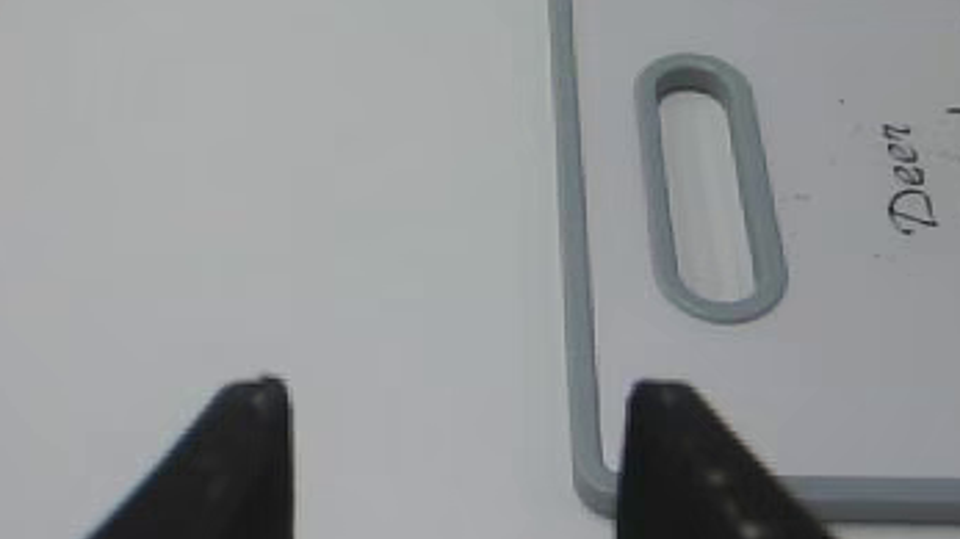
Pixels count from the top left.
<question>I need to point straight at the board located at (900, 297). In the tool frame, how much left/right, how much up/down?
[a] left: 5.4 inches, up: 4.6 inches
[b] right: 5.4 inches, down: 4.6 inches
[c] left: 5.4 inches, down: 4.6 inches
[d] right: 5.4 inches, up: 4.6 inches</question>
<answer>b</answer>
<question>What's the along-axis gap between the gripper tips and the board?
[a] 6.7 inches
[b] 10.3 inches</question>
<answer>b</answer>
